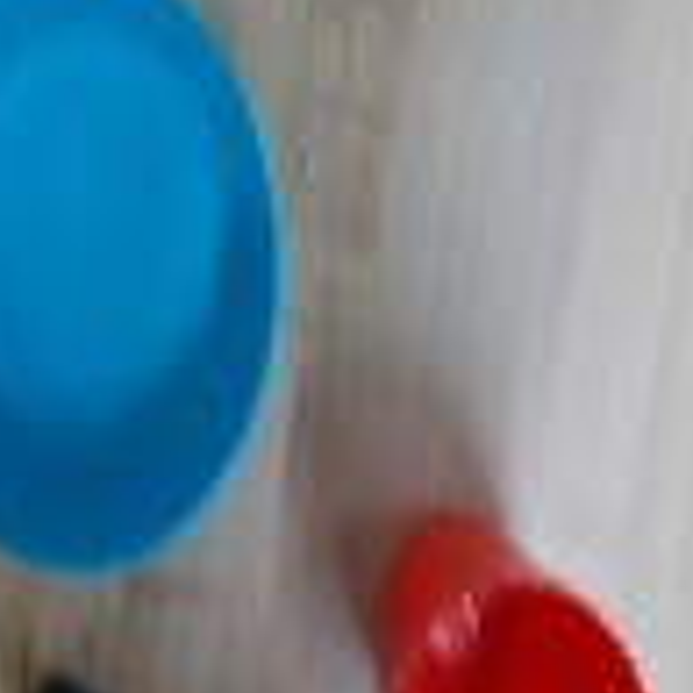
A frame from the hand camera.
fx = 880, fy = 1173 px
Looking through the camera, the point at x=553, y=325 is about 30.0 centimeters away.
Looking through the camera, the blue bowl at x=82, y=246 is about 29.2 centimeters away.
Looking through the camera, the red cup at x=510, y=653 is about 29.1 centimeters away.
